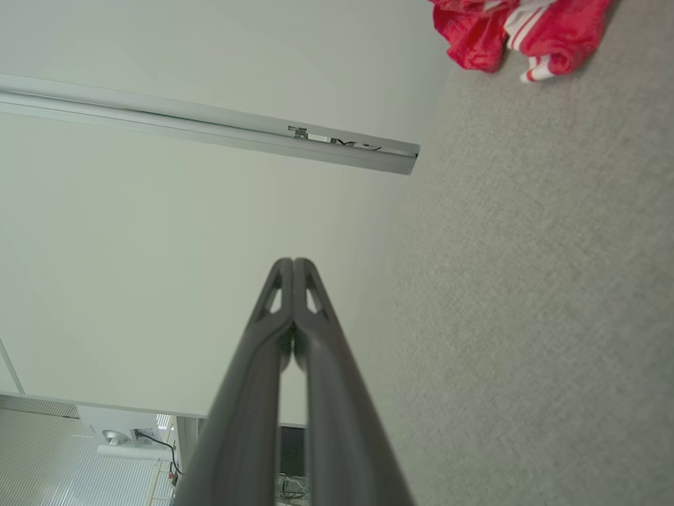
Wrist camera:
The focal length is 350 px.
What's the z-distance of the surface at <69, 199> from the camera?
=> 69.3 cm.
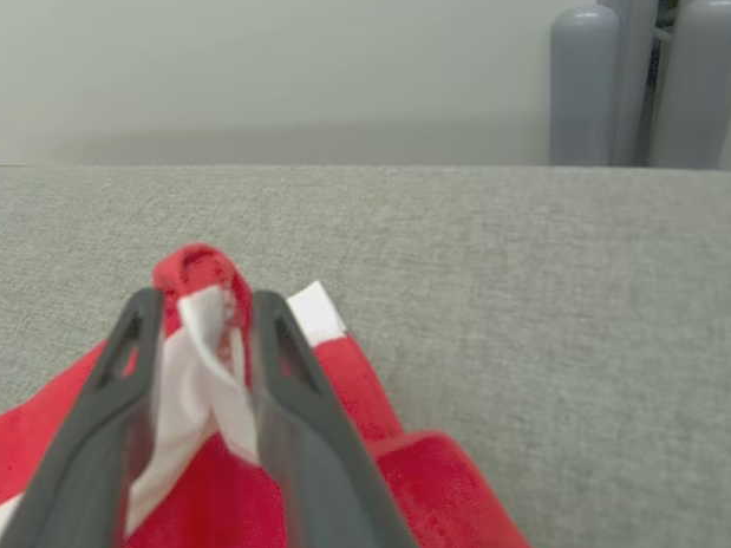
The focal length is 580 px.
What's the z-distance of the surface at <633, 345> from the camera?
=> 18.1 cm.
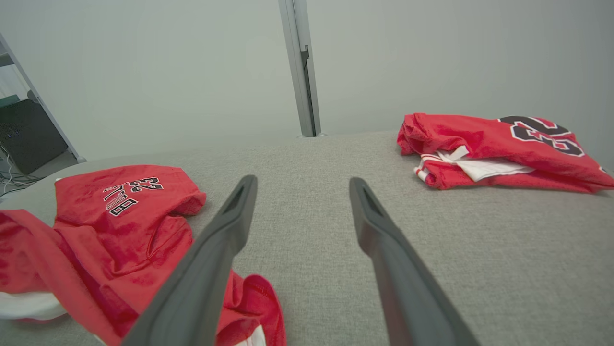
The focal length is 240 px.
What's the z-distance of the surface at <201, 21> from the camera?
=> 64.6 cm.
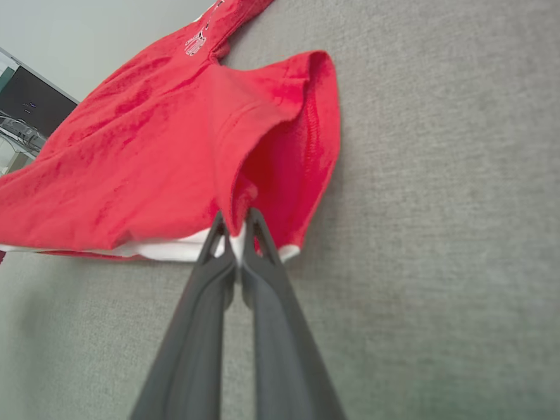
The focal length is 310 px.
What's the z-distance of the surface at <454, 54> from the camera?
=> 13.9 cm.
